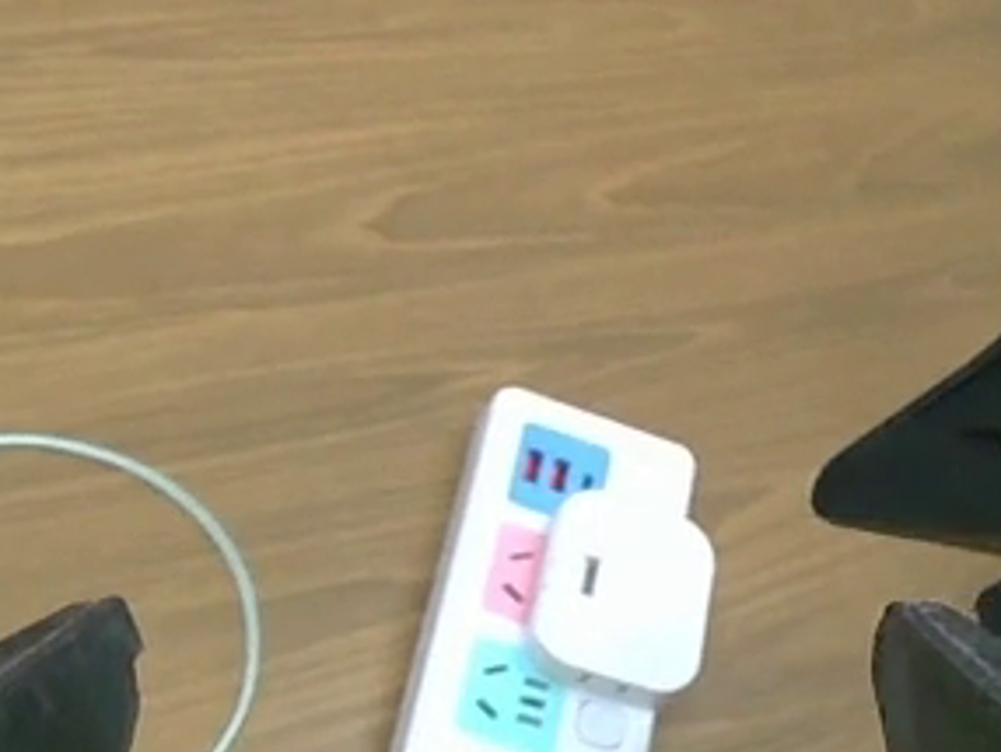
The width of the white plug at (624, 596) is 2 in.
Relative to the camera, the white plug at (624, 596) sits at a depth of 17 in.
